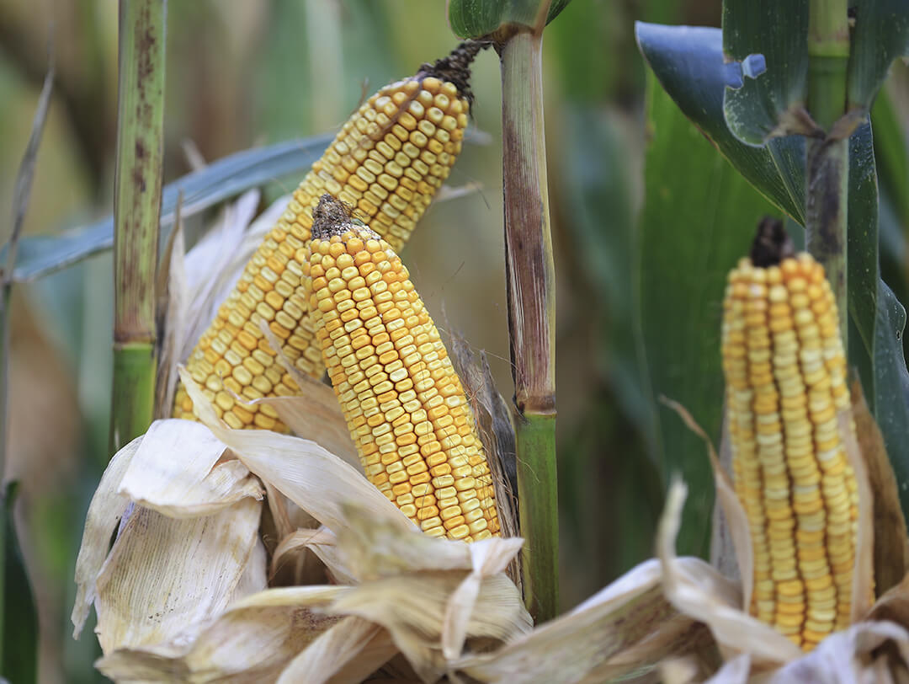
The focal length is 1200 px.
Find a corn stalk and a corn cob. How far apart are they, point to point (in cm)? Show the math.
Corn stalk: pixel (532, 314), depth ≈ 44.2 cm
Corn cob: pixel (791, 440), depth ≈ 37.8 cm
Gap in the image plane ≈ 8.7 cm
Depth gap = 44.2 − 37.8 = 6.4 cm
Total distance = √(gap in the image plane² + depth gap²) = √(8.7² + 6.4²) = 10.8 cm
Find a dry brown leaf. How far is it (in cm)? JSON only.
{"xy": [300, 469], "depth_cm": 45.5}
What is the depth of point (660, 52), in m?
0.53
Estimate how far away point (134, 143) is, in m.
0.49
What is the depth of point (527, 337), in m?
0.45
